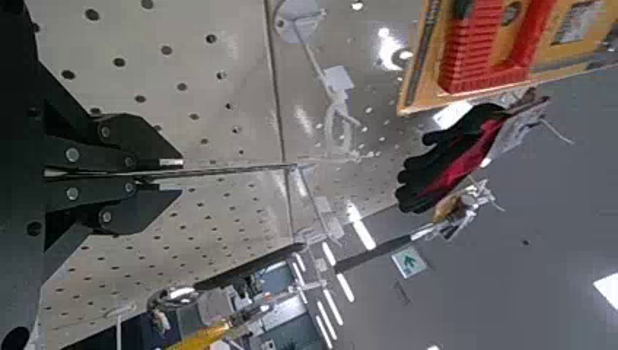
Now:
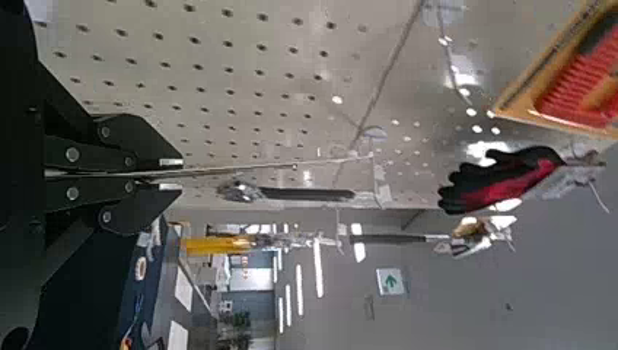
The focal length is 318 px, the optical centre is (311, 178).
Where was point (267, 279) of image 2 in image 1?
[297, 305]
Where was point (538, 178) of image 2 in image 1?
[490, 139]
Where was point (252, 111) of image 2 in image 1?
hidden
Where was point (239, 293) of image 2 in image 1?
[276, 329]
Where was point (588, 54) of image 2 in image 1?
[466, 17]
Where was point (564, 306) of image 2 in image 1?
[576, 220]
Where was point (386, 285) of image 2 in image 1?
[407, 266]
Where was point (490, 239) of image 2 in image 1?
[473, 210]
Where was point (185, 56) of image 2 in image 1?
hidden
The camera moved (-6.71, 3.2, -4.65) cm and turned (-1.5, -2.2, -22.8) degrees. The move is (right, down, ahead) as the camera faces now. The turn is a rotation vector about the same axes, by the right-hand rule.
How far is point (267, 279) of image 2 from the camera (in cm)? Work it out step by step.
Match in image 1: (297, 305)
Lens distortion: small
Without the rotation = (297, 305) rotated by (1.5, 2.2, 22.8) degrees = (263, 282)
Disparity in x = 263 − 267 = -4 px, too small to triangulate
Estimated depth ≈ 543.8 cm
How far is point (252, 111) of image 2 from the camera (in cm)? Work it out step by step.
Match in image 1: hidden, so can't triangulate
Estimated depth ≈ 35.3 cm
